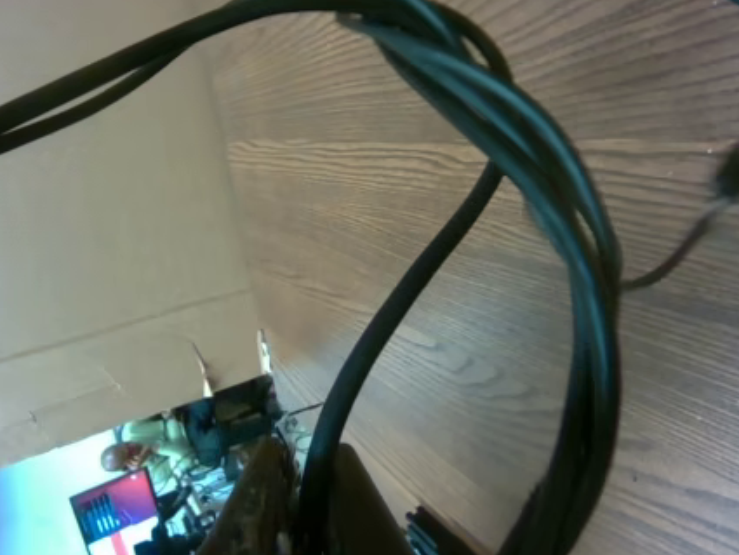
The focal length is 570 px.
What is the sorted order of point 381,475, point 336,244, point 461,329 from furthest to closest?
point 381,475 > point 336,244 > point 461,329

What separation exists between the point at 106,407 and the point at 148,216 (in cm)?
28.6

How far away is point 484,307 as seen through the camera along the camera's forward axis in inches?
16.02

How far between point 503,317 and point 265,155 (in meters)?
0.40

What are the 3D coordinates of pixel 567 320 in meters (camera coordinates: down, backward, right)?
(0.026, -0.346, 0.117)

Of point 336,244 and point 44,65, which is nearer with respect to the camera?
point 336,244

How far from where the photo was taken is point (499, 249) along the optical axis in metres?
0.38

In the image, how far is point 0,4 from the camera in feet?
2.07

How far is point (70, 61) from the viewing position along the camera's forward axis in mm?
683

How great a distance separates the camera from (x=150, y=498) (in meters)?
2.85

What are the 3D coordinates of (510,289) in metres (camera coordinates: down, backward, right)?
(0.008, -0.380, 0.091)

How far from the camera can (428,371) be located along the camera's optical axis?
1.629 ft

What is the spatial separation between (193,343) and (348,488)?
0.82m

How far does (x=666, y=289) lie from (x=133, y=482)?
122.02 inches

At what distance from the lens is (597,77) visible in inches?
11.18

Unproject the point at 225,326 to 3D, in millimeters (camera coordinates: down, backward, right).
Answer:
(76, -870, -226)

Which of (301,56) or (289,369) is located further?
(289,369)

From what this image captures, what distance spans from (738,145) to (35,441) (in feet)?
2.78

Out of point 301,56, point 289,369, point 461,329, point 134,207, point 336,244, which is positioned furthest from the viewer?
point 289,369

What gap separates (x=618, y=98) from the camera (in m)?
0.28

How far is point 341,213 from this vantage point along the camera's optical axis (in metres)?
0.55

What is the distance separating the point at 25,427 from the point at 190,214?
370 millimetres

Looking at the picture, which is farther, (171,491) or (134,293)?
(171,491)
